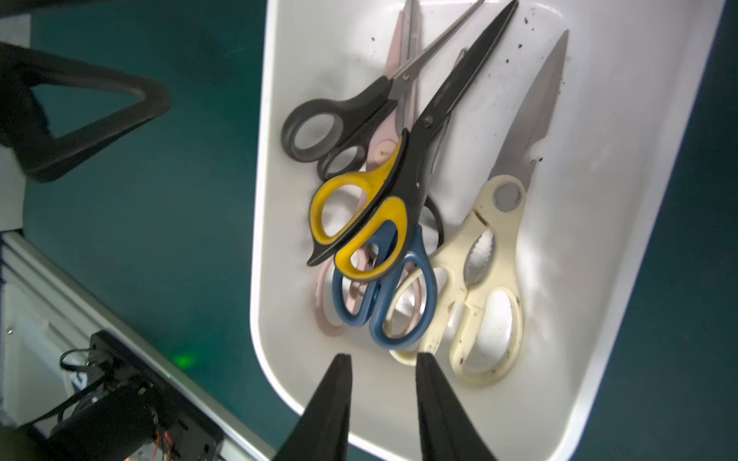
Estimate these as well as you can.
Operator: How far should the hand move laterally to line up with the overlying yellow scissors at (496, 215)? Round it. Answer in a sentence.
Robot: The side-to-side move that centers the gripper on the overlying yellow scissors at (496, 215) is 7 centimetres right.
Operator: How far is it, along the gripper's heading, from the fingertips to the overlying yellow scissors at (496, 215)? Round it. Answer in a sentence.
Robot: The gripper's remaining advance to be level with the overlying yellow scissors at (496, 215) is 7 centimetres.
Operator: Vertical misalignment, gripper frame, to the overlying yellow scissors at (496, 215): how much and which way? Round it. Answer in a sentence.
Robot: In the gripper's frame, the overlying yellow scissors at (496, 215) sits relative to its pointing line, up or down, at 3 centimetres up.
